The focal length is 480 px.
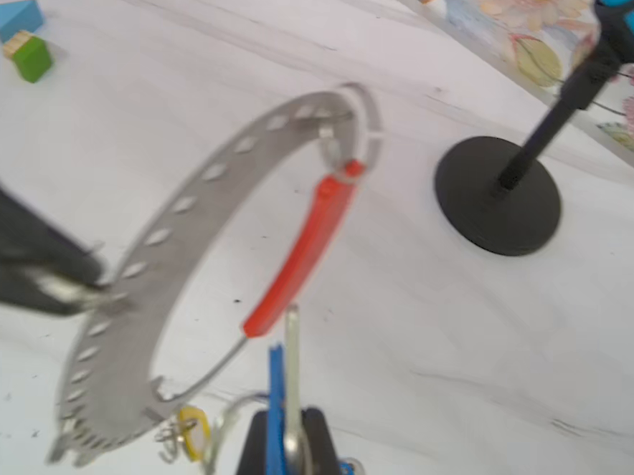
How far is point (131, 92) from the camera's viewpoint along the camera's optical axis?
1.472 feet

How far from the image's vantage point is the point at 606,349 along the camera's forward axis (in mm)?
419

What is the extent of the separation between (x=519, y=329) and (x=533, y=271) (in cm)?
5.4

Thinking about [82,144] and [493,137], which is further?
[493,137]

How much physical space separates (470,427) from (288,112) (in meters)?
0.33

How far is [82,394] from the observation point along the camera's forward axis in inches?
4.40

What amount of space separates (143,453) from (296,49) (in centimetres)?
38.3

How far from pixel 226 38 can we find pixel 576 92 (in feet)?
1.12

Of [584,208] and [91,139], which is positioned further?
[584,208]

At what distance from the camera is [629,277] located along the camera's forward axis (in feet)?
1.48

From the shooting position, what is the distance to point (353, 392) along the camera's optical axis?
37.0cm

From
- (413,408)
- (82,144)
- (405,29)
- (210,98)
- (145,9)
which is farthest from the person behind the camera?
(405,29)

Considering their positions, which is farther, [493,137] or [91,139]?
[493,137]

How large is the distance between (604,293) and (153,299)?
17.21 inches

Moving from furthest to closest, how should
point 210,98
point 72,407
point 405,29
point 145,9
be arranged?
point 405,29 → point 145,9 → point 210,98 → point 72,407

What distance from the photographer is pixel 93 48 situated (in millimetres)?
464

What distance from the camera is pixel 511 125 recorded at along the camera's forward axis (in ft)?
1.68

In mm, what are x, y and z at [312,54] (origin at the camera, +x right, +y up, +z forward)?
(-7, 190, 509)

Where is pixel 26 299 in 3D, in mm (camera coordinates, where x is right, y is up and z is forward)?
(-50, -9, 81)

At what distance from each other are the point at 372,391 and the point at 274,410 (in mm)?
300

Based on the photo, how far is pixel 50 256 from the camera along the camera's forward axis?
3.23 inches

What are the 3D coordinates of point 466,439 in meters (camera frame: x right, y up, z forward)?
(0.103, -0.129, 0.371)

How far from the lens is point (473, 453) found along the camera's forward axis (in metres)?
0.37
